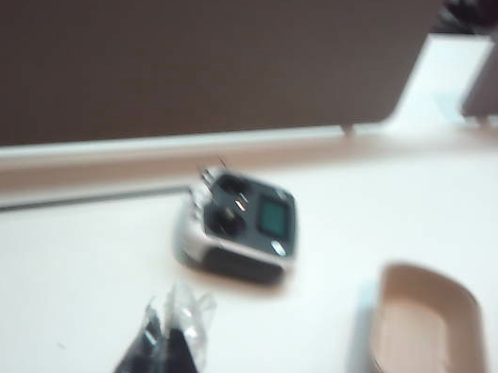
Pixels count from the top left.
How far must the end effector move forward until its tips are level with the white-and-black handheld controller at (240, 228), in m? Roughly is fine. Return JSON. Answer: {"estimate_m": 0.36}
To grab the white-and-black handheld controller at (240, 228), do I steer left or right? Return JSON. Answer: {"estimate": "right"}
